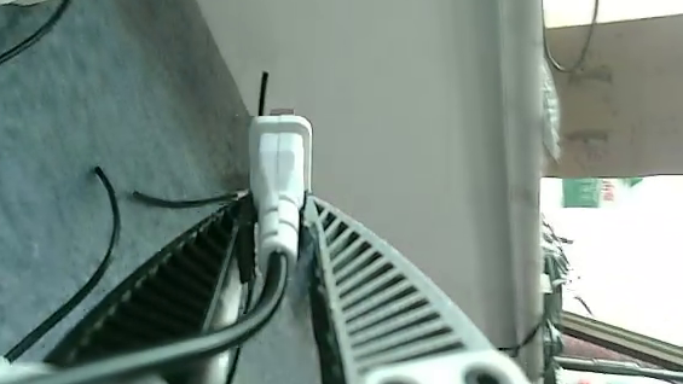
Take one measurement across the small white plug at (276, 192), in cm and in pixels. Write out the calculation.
Physical size: about 1.3 cm
Opposite edges: (252, 192), (307, 192)
Apparent size = 307 - 252 = 55 px
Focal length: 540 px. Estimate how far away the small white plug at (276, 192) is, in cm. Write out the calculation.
Distance = focal length * physical size / apparent size = 540 * 1.3 / 55 = 12.8 cm
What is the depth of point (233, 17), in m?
0.47
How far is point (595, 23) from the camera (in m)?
0.47
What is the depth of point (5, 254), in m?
0.25
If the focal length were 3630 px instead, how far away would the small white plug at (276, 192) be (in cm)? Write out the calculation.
Distance = focal length * physical size / apparent size = 3630 * 1.3 / 55 = 85.8 cm
